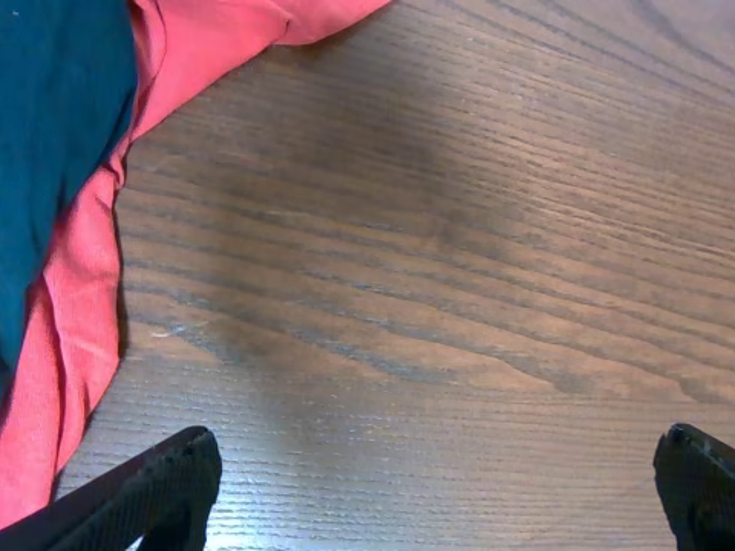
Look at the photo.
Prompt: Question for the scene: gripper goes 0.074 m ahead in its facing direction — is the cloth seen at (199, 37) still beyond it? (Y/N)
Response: Y.

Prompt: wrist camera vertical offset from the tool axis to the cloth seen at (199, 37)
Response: 0.071 m up.

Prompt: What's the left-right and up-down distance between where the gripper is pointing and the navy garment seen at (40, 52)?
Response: 0.141 m left and 0.067 m up.

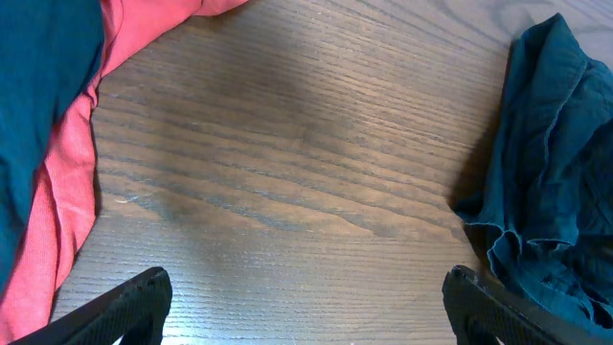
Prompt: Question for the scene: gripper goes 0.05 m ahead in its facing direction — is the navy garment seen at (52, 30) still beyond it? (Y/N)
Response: Y.

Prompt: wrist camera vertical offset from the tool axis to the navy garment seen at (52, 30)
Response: 0.068 m up.

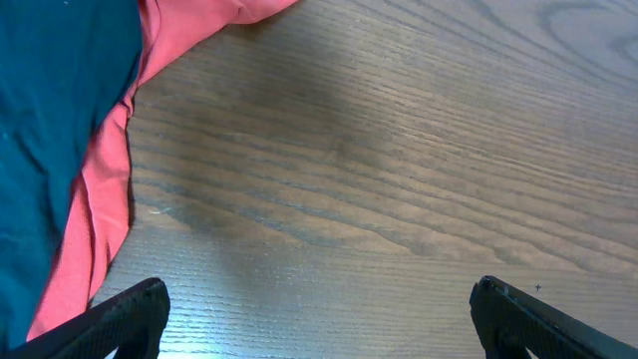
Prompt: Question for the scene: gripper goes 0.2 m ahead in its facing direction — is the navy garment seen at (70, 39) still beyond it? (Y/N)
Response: N.

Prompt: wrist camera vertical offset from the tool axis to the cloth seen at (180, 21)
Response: 0.073 m up.

